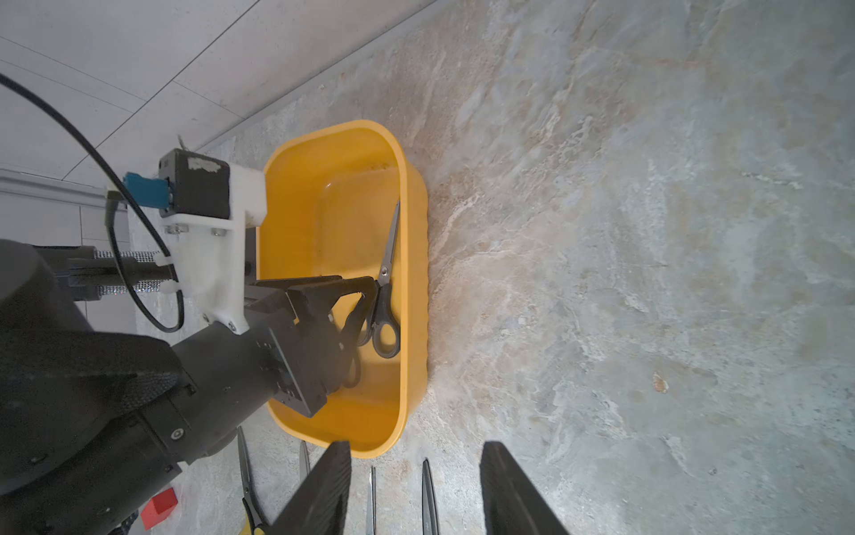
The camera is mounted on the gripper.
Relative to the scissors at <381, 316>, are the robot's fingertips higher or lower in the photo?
Lower
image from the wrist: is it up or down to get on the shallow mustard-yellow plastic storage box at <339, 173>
Up
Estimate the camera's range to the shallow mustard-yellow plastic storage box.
About 316 mm
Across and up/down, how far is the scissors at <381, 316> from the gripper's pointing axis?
Left: 34 mm; down: 66 mm
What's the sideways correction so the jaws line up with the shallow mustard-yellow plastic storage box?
Left: 82 mm
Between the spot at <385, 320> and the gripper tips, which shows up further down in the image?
The gripper tips
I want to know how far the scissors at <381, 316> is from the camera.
About 285 mm
